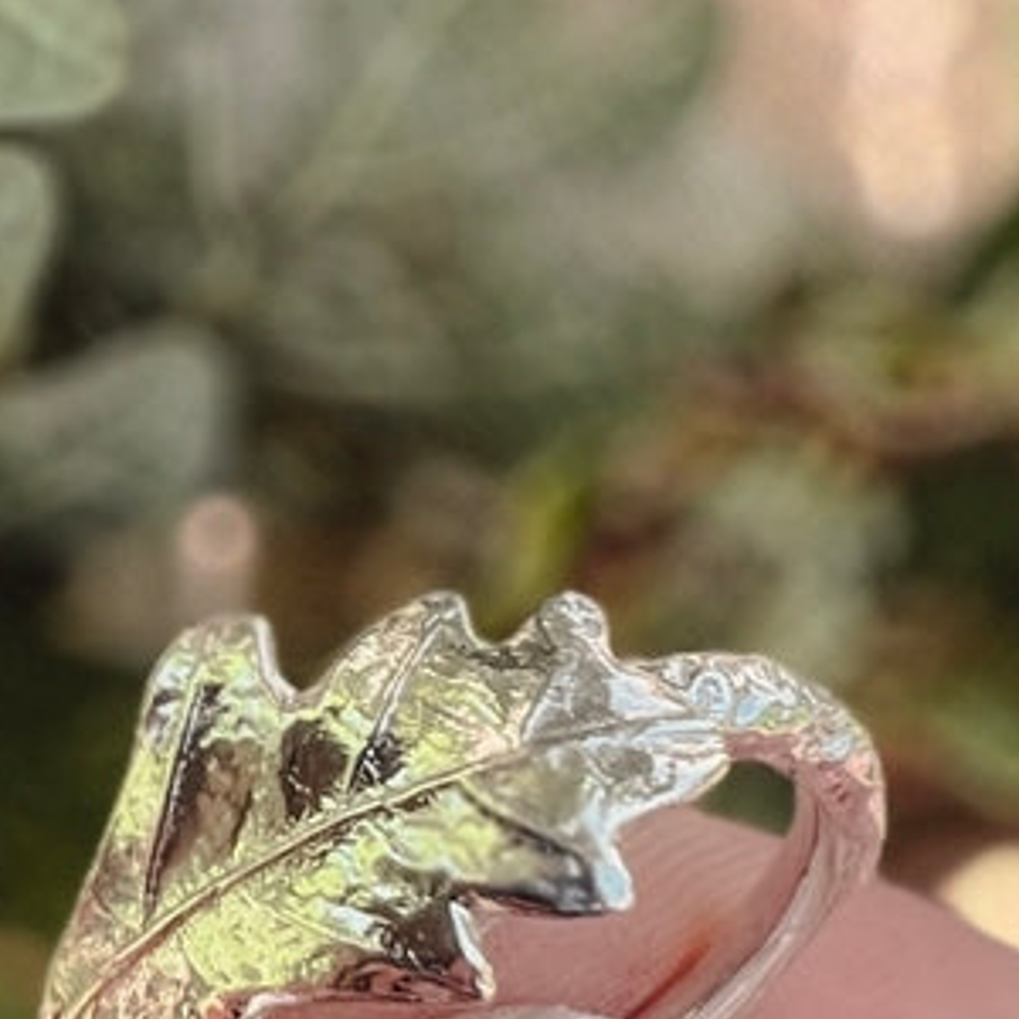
Question: Range to the oak leaf ring at pixel <395, 861>?
A: 9.0 cm
B: 15.5 cm
Answer: A

Question: Measure the oak leaf ring at pixel <395, 861> for me, longest side.
Answer: 2.0 cm

